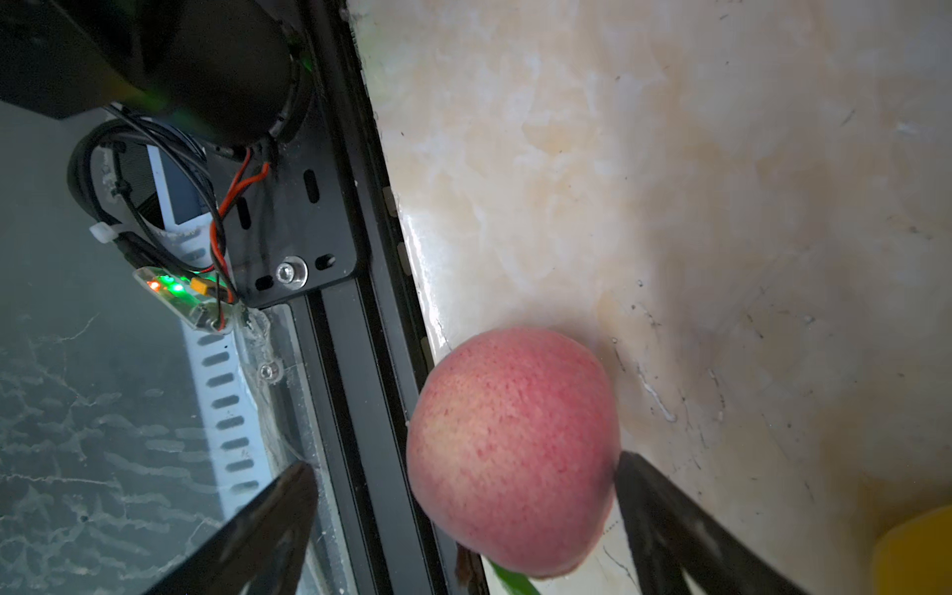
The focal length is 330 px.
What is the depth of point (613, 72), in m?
0.145
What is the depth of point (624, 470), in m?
0.093
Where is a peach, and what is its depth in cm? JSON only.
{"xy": [513, 443], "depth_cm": 9.0}
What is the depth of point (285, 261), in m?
0.165
